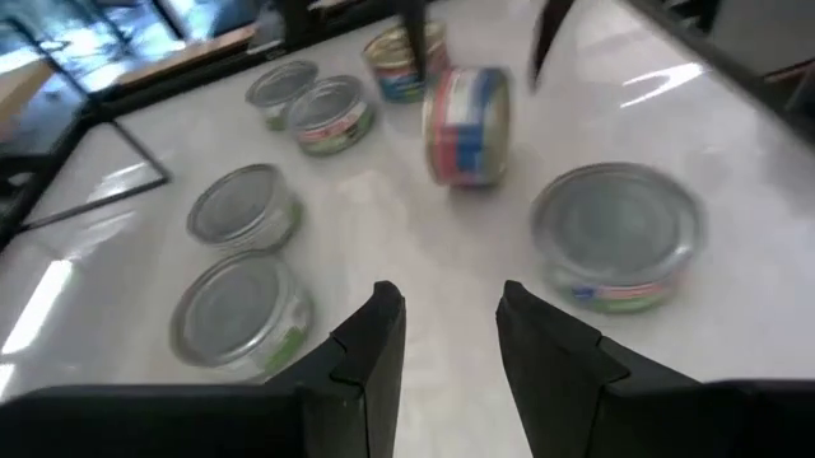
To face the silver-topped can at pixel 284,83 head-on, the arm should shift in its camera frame up.
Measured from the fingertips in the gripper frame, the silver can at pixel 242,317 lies 11.5cm left, 8.0cm down and 12.3cm forward.
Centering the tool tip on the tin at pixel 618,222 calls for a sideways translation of 10.0cm right.
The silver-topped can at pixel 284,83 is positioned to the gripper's left.
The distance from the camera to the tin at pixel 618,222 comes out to 22.0cm.
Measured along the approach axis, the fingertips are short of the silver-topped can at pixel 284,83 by 38.1cm.
